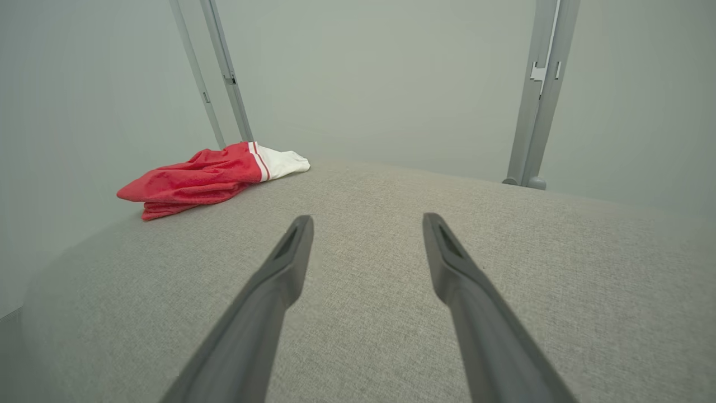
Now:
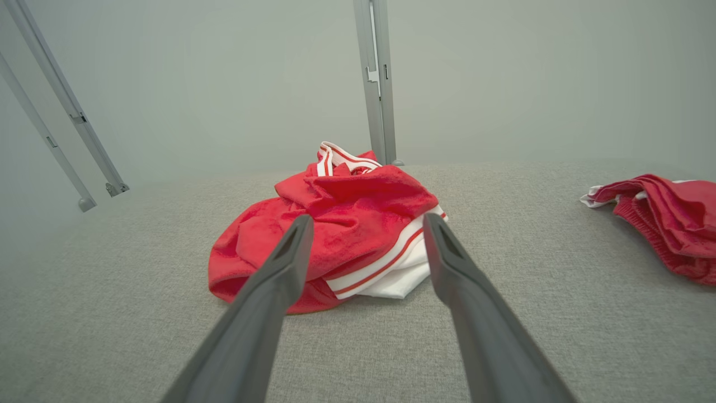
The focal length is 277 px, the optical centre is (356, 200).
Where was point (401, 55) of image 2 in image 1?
[585, 53]
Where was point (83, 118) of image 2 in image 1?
[233, 80]
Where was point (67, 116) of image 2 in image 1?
[221, 76]
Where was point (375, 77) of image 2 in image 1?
[540, 75]
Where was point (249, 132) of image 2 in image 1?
[376, 117]
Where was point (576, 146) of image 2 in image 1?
out of view
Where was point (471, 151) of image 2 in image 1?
[647, 189]
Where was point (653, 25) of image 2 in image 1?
out of view
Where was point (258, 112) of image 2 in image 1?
[390, 98]
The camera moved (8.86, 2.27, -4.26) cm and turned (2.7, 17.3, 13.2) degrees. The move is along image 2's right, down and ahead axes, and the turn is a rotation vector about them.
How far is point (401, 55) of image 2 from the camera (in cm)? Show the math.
Same point in image 1: (585, 53)
Lens distortion: too large to triangulate
Estimated depth: about 67.8 cm
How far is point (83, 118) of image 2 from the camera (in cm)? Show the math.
Same point in image 1: (233, 80)
Lens distortion: too large to triangulate
Estimated depth: about 90.5 cm
